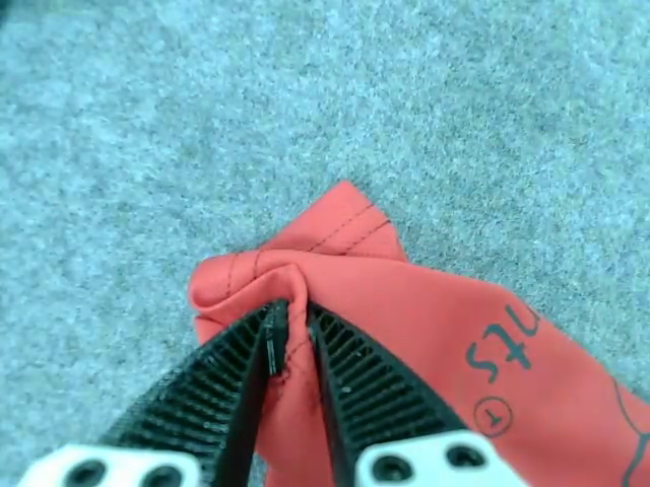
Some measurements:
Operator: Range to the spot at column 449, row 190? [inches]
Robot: 5.8
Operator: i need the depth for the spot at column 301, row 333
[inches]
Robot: 4.9
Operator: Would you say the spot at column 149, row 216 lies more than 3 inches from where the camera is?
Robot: Yep
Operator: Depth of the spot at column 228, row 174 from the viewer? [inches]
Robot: 5.4
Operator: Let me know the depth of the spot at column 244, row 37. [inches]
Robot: 5.4
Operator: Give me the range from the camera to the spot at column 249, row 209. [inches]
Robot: 5.4
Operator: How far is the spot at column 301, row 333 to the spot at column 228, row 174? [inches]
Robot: 2.0
